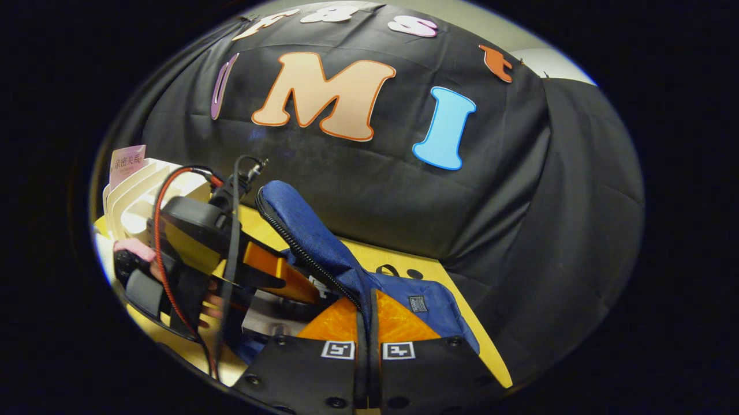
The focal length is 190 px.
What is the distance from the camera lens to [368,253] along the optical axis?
1.826ft

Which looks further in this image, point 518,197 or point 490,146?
point 518,197

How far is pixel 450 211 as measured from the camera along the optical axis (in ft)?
1.876

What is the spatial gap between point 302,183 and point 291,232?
0.465 m

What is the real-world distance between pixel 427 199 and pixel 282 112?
21.28 inches

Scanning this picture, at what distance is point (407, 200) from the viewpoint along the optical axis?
1.814 ft

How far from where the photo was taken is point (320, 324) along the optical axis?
0.276 feet

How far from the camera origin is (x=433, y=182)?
0.535 m

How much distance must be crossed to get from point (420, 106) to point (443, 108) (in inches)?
3.08

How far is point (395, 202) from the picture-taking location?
1.816ft

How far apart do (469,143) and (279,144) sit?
0.595 meters

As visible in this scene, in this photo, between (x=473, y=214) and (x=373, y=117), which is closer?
(x=373, y=117)

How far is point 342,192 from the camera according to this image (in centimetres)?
53.8

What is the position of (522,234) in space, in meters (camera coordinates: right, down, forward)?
(0.671, 0.105, 0.613)

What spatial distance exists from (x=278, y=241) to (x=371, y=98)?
0.511 meters

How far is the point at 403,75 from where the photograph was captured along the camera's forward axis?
1.319ft

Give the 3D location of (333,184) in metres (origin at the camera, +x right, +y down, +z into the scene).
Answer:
(-0.109, -0.097, 0.527)

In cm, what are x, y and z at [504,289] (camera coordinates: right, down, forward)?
(60.3, 39.3, 61.1)

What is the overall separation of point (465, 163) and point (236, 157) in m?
0.756

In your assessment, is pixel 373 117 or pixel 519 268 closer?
pixel 373 117

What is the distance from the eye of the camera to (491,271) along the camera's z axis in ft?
2.230
